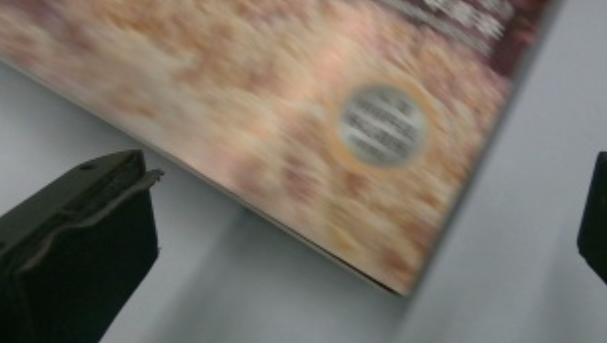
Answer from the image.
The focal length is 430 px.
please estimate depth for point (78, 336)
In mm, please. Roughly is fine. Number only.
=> 68
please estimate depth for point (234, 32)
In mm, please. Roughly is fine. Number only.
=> 127
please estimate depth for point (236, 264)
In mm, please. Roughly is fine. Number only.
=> 124
